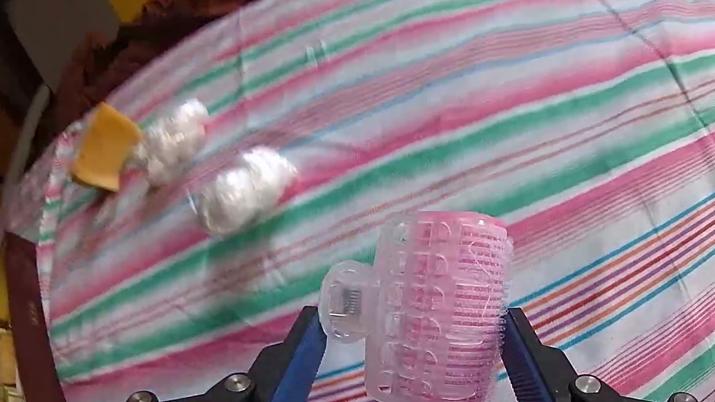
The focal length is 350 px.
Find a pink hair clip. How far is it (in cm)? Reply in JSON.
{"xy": [436, 313], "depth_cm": 11.0}
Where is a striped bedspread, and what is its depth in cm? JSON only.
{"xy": [528, 95], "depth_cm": 21.5}
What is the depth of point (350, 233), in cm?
19.9
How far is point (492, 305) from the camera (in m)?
0.11
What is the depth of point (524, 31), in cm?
23.8
